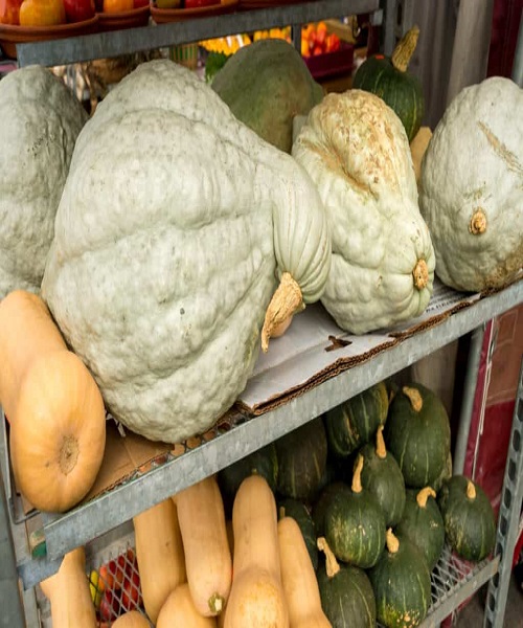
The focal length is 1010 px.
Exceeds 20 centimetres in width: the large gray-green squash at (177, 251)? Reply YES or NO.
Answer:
YES
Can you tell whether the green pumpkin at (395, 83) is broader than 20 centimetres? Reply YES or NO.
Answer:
NO
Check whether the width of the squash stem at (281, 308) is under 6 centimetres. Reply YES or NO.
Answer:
YES
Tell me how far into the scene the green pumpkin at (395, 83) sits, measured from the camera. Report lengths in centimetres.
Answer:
Maybe 123.3 centimetres.
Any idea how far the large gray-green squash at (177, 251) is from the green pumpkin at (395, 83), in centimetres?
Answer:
Around 47.8 centimetres, point to point.
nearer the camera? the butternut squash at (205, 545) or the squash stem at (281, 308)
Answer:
The squash stem.
